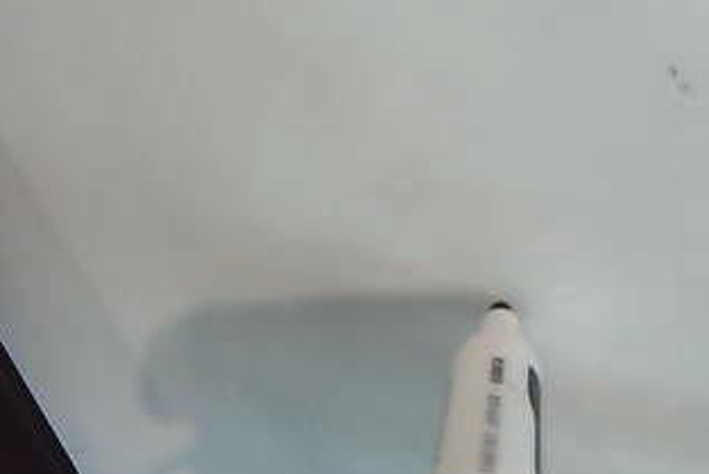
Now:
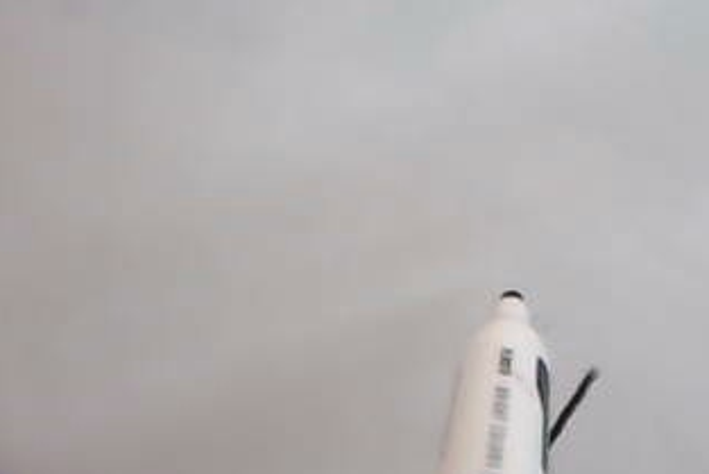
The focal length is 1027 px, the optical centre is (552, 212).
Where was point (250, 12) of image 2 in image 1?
out of view
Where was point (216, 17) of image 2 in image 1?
out of view
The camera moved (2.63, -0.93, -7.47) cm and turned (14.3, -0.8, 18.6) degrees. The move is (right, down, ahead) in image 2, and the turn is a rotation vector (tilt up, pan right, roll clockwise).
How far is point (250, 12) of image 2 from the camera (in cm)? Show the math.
Same point in image 1: out of view, so can't triangulate
Depth by eye ≈ 44.9 cm
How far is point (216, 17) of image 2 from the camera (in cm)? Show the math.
Same point in image 1: out of view, so can't triangulate
Depth by eye ≈ 45.6 cm
